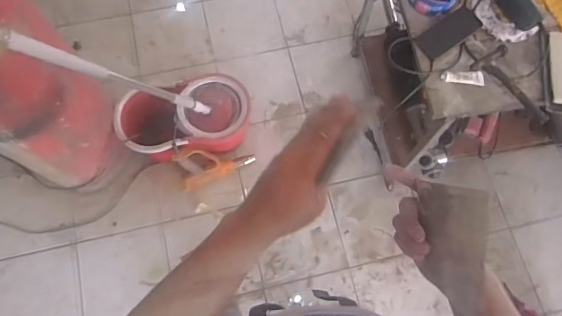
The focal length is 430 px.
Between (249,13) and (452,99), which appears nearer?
(452,99)

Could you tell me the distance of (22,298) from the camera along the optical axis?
143.9 cm

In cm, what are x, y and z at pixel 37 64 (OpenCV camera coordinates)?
(-55.1, -21.2, 99.4)

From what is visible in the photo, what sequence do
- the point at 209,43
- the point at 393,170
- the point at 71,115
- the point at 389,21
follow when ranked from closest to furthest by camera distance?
the point at 393,170
the point at 71,115
the point at 389,21
the point at 209,43

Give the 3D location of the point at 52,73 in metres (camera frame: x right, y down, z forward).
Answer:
(-0.555, -0.204, 1.062)

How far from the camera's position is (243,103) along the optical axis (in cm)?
146.8

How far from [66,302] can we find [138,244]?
0.934 ft

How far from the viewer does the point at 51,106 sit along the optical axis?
3.623ft

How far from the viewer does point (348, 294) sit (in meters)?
1.470

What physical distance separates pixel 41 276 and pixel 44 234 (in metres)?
0.142

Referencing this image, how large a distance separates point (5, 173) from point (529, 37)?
1.719 metres

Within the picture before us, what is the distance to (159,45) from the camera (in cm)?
171.7

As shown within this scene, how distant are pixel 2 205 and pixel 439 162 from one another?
150.1 cm

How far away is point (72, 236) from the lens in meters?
1.500

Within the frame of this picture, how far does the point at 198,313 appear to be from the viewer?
0.430m

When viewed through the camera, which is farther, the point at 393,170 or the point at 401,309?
the point at 401,309

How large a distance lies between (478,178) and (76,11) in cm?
174.3

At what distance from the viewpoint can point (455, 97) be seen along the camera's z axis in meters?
1.028

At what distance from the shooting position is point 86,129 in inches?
51.67

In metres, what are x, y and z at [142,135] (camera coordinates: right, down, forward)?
(-0.506, -0.082, 1.596)

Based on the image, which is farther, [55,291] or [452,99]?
[55,291]

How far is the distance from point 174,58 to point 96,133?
1.674 feet

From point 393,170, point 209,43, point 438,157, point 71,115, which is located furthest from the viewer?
point 209,43
